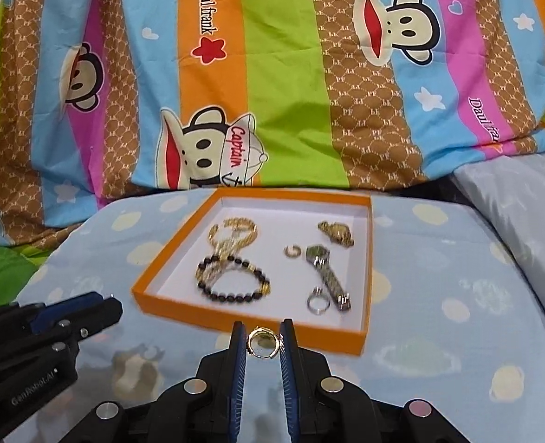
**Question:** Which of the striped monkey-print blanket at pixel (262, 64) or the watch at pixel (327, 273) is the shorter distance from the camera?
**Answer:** the watch

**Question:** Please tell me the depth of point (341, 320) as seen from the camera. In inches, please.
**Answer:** 9 in

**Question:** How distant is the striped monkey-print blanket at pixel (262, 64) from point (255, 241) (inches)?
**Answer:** 15 in

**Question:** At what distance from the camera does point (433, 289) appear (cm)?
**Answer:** 24 cm

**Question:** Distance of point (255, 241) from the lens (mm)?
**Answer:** 335 mm

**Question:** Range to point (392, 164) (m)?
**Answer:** 0.44 m

